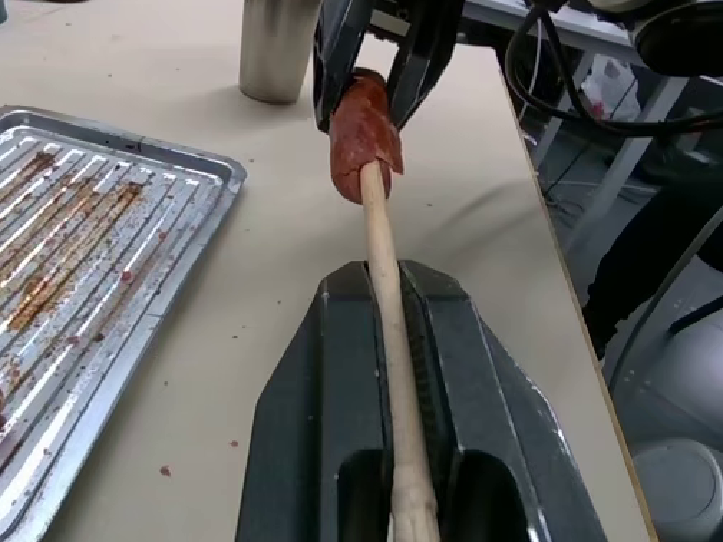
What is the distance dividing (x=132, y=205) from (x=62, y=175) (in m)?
0.042

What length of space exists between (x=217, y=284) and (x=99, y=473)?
0.312 ft

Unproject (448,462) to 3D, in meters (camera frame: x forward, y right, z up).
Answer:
(0.062, 0.009, -0.021)

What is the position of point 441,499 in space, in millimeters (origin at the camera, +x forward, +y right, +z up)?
(63, 9, -25)

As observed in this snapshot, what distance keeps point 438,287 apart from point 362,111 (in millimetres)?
88

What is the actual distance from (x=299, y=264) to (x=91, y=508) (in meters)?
0.138

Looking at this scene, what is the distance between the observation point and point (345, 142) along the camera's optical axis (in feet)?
0.472

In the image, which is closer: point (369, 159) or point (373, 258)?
point (373, 258)

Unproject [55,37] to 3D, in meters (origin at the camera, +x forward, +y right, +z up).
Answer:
(0.418, -0.237, 0.180)

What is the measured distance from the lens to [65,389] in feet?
0.589

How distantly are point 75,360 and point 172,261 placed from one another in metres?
0.064

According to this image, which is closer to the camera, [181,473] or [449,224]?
[181,473]

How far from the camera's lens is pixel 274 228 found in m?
0.284

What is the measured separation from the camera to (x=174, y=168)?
0.300 m

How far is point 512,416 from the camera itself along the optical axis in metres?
0.065

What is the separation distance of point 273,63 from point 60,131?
156 millimetres

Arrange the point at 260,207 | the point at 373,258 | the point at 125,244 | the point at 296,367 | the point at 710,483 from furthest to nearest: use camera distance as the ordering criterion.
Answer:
the point at 710,483
the point at 260,207
the point at 125,244
the point at 373,258
the point at 296,367

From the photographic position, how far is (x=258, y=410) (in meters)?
0.066

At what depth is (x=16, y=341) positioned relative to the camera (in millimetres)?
190

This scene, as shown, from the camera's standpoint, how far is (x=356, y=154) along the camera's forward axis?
0.446 ft

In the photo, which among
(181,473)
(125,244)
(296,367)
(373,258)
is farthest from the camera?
(125,244)

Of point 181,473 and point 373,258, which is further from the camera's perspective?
point 181,473

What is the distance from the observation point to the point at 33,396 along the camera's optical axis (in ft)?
0.574
